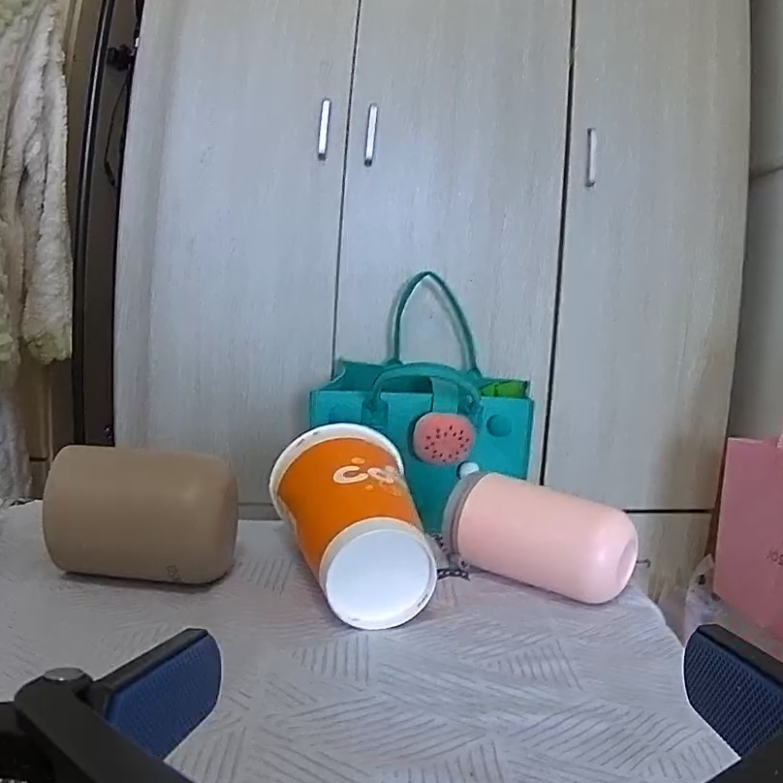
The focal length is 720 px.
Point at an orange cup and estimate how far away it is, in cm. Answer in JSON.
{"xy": [357, 533], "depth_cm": 35.8}
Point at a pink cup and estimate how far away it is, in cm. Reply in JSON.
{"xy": [545, 533], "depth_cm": 42.6}
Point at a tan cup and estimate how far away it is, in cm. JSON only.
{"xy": [139, 513], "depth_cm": 36.8}
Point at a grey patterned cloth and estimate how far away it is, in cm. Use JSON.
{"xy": [441, 696], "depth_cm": 31.2}
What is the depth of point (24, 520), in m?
0.45
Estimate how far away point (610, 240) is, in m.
1.13
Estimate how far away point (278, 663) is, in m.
0.33
